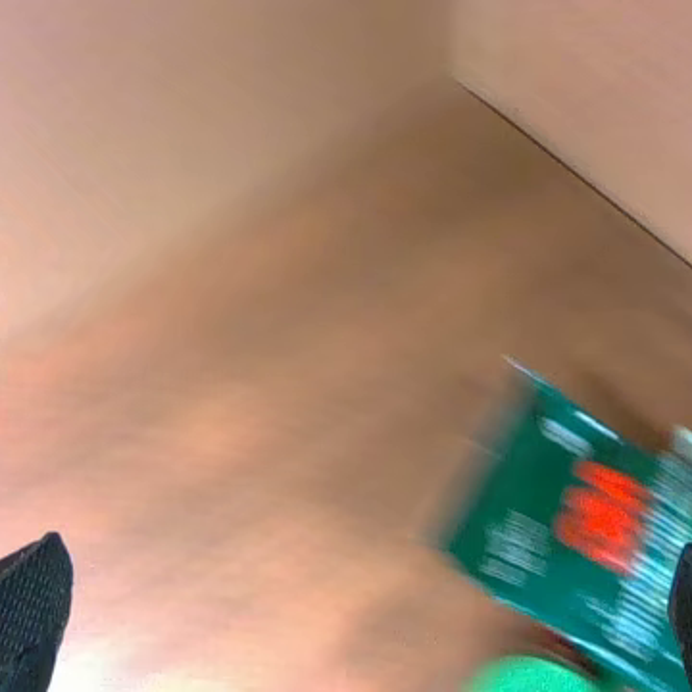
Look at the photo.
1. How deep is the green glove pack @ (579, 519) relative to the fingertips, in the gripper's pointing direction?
Approx. 21.7 cm.
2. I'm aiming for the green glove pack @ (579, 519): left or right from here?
Right.
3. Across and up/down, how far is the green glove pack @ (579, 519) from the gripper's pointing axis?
Right 12.0 cm; down 17.3 cm.
